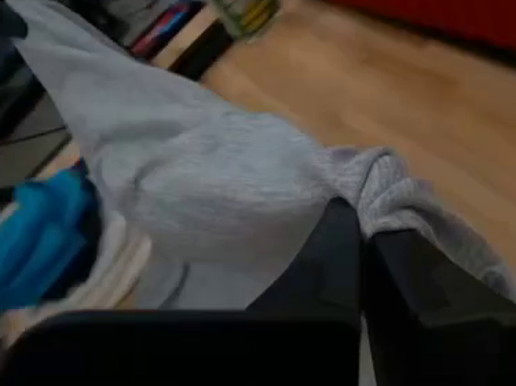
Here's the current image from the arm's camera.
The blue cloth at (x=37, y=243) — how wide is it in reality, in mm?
104 mm.
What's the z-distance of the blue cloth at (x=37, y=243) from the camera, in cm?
54.9 cm.
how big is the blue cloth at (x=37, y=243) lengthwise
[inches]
7.6 in.
